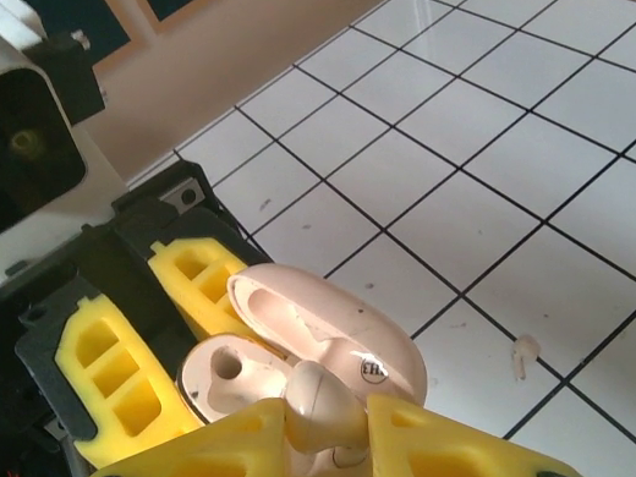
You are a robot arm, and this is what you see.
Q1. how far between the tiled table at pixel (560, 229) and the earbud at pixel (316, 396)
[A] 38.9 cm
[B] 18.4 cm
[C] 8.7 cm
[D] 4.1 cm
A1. [A] 38.9 cm

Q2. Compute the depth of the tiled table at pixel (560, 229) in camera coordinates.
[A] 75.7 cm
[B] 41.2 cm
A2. [B] 41.2 cm

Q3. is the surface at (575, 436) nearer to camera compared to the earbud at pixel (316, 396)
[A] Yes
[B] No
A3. [B] No

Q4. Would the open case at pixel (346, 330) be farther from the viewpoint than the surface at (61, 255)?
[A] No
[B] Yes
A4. [A] No

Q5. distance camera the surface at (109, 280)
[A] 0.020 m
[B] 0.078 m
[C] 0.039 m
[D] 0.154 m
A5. [D] 0.154 m

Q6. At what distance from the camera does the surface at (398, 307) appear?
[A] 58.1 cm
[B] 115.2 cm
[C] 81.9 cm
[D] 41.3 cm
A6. [D] 41.3 cm

